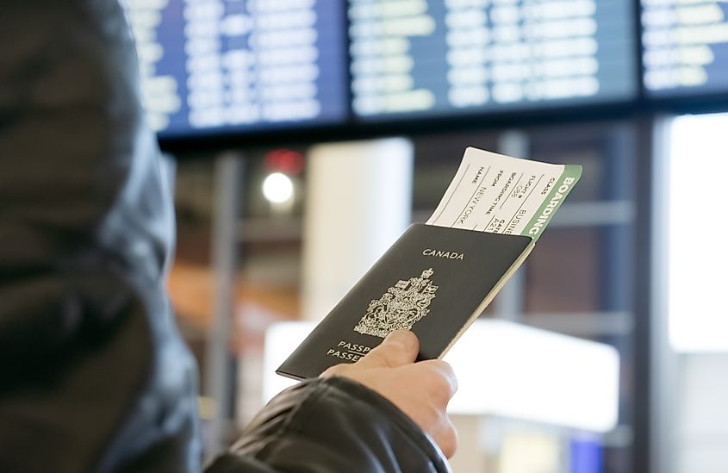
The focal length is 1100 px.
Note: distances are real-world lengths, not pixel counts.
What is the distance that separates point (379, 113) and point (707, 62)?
0.57m

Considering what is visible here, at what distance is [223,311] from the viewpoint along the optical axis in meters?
7.35

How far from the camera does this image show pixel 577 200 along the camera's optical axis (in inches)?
257

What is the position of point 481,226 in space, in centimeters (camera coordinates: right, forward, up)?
(9, 82, 1)

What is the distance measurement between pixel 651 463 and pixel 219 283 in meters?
5.60

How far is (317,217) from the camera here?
4012mm

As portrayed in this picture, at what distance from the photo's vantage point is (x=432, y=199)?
6.84 meters

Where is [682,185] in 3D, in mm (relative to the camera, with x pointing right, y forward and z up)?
(1406, 4848, 224)

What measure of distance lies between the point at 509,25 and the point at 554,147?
4.88 m

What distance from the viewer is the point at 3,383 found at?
0.51 m

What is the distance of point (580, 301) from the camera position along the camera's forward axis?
6.48m

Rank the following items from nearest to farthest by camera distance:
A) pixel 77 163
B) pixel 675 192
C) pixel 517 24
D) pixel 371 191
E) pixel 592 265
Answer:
pixel 77 163
pixel 517 24
pixel 371 191
pixel 675 192
pixel 592 265

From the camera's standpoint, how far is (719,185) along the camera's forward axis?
496 centimetres

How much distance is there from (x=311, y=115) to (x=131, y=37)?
140cm

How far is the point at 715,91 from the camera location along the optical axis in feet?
5.52

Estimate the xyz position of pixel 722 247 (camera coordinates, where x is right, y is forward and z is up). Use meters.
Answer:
(1.77, 5.44, -0.06)

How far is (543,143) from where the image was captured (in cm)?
677

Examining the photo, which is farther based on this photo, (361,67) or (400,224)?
(400,224)

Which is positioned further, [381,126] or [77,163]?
[381,126]

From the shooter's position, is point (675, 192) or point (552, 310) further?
point (552, 310)

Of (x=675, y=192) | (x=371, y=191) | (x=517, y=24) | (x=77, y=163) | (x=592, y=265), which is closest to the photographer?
(x=77, y=163)

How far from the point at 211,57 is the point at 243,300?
17.6ft

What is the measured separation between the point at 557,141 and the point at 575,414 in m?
4.40
